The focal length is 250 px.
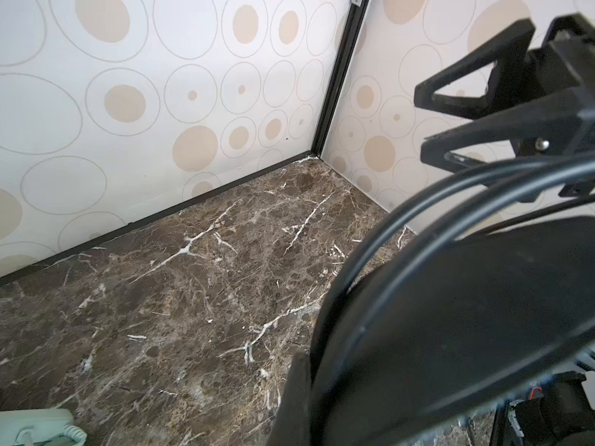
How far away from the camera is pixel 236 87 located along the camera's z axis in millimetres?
543

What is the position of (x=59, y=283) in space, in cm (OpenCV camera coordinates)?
(-38.0, 9.1, 43.1)

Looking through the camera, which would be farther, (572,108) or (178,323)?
(178,323)

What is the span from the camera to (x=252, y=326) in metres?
0.446

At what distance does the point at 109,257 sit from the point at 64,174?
142 mm

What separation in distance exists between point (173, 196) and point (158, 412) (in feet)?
1.291

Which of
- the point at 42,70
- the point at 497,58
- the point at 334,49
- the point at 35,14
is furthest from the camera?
the point at 334,49

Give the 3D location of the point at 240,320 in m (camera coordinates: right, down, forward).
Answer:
(-0.098, 0.161, 0.449)

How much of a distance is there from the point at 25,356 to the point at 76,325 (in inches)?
2.19

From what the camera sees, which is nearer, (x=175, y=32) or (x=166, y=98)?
(x=175, y=32)

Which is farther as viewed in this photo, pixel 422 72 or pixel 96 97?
pixel 422 72

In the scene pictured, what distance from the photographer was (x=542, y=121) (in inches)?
4.75

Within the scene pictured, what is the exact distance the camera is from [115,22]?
13.93 inches

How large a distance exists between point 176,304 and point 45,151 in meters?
0.282

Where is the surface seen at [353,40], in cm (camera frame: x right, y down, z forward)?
(15.0, -45.3, 65.4)

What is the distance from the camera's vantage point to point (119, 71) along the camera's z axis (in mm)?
390

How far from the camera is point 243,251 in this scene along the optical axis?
0.539 meters

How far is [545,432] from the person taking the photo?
368mm

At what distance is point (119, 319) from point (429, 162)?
0.481 meters

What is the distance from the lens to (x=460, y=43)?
51.4 centimetres

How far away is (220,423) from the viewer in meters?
0.356

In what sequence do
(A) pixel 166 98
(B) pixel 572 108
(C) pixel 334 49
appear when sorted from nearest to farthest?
(B) pixel 572 108
(A) pixel 166 98
(C) pixel 334 49

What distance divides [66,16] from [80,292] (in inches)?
14.20
